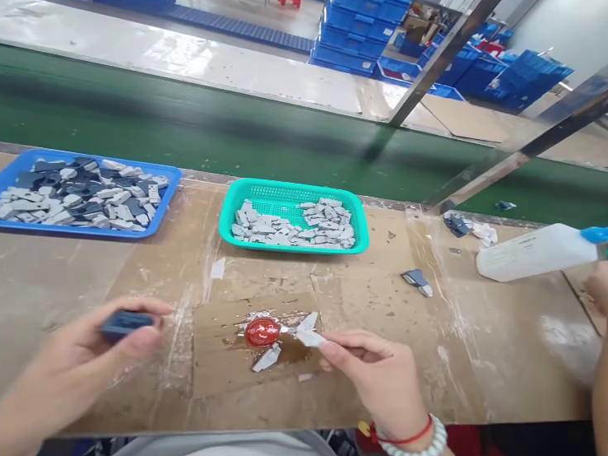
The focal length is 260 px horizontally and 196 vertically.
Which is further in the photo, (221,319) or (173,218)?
(173,218)

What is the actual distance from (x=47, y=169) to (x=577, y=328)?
36.61 inches

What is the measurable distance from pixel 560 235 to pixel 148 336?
0.53m

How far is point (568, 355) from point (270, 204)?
572 mm

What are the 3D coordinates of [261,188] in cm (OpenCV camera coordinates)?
(-7.0, -8.5, 42.7)

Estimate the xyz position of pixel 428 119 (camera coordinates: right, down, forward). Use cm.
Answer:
(43.0, -49.2, 88.5)

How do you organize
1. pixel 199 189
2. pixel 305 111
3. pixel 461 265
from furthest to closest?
1. pixel 305 111
2. pixel 461 265
3. pixel 199 189

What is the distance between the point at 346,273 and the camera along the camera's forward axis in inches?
16.16

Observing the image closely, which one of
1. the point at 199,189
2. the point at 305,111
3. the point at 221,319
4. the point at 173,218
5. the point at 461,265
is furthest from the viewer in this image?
the point at 305,111

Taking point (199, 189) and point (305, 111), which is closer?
point (199, 189)

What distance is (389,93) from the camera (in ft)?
3.22

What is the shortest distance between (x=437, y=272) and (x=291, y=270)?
0.848 ft

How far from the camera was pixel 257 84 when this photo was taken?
72.3 cm

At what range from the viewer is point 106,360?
0.17m

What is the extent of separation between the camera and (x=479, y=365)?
1.242 ft

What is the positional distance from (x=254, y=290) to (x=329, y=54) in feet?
6.71

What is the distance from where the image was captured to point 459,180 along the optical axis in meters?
0.47

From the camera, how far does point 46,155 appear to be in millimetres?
391

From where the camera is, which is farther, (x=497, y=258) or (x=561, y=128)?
(x=497, y=258)

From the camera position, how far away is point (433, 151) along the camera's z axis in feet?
2.47

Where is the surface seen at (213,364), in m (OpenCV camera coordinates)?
(-0.100, 0.198, 0.297)

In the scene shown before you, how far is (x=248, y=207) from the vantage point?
42.0cm

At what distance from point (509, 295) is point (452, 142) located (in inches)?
24.68
